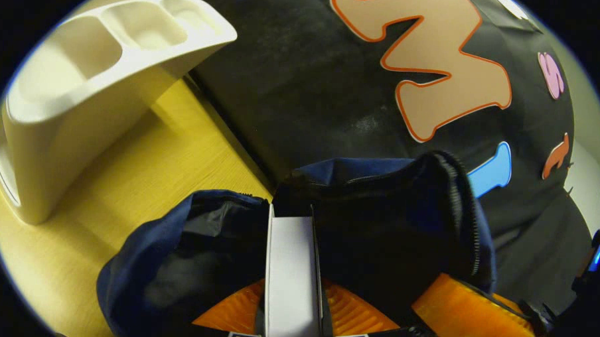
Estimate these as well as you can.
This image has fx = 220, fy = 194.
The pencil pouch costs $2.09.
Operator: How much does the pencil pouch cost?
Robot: The pencil pouch costs $2.09.
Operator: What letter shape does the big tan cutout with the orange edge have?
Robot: Like a letter M or W
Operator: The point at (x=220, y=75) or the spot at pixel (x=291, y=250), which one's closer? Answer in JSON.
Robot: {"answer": "spot at pixel (x=291, y=250)"}
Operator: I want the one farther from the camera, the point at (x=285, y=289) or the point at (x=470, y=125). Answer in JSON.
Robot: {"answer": "point at (x=470, y=125)"}
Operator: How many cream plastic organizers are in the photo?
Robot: There is one cream plastic organizer.
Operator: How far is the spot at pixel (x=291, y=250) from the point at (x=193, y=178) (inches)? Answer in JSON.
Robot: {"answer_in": 9.2}
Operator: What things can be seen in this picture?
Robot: There is a cream plastic holder with compartments, a light wooden surface, a dark blue fabric item with a zipper, orange gripper parts, and colorful cutouts on a black backing.
